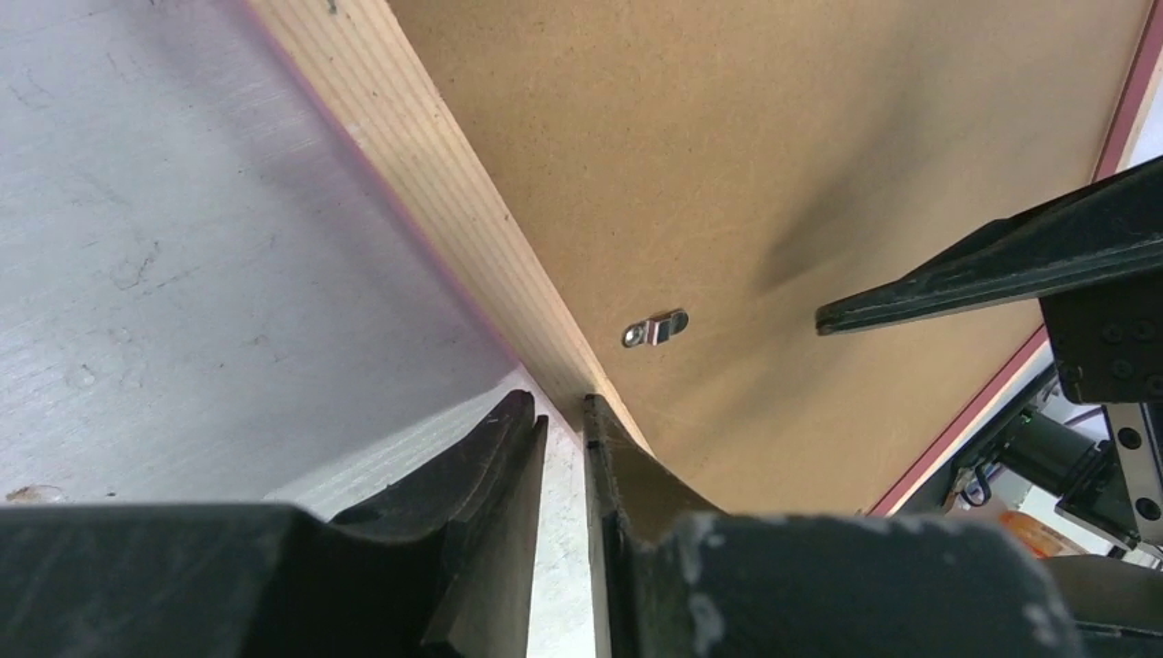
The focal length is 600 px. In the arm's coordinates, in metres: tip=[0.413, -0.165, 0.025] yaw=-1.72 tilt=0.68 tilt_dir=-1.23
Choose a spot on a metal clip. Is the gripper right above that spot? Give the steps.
Metal clip: pixel (648, 332)
Going straight down, the gripper lands at: (557, 403)
Offset right in the picture ~ 0.035 m
Offset up in the picture ~ 0.005 m
Picture right, in the arm's axes = (cos(yaw), sin(yaw)) = (cos(-1.72), sin(-1.72)) = (-0.149, -0.989)
Picture up, in the arm's axes = (-sin(yaw), cos(yaw)) = (0.989, -0.149)
Move = offset right * picture right + offset up * picture up = 0.035 * (-0.149, -0.989) + 0.005 * (0.989, -0.149) = (0.000, -0.035) m
Goal = tip + move = (0.413, -0.165) + (0.000, -0.035) = (0.413, -0.200) m
Distance to move = sqrt(0.000**2 + (-0.035)**2) = 0.035 m
Lined up (within 0.02 m)? 0.035 >= 0.02, so no
